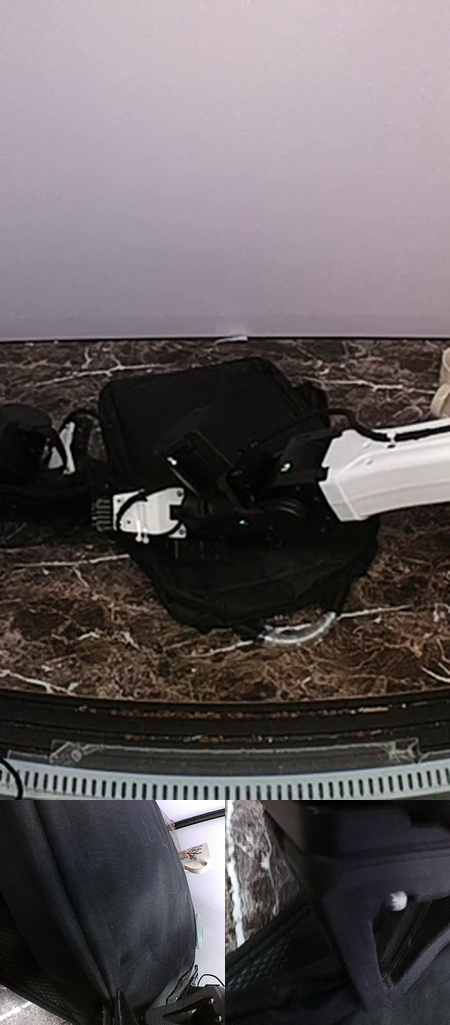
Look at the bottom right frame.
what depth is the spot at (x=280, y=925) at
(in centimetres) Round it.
19 cm

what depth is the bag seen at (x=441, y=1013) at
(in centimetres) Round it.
14 cm

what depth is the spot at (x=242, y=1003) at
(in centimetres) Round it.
10 cm

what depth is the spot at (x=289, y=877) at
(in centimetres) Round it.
21 cm

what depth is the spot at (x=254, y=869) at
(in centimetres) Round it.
19 cm

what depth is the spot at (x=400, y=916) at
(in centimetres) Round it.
11 cm

